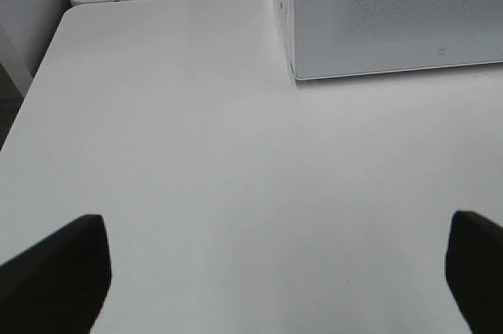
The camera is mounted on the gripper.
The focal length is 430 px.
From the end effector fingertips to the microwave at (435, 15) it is 41.1 cm.
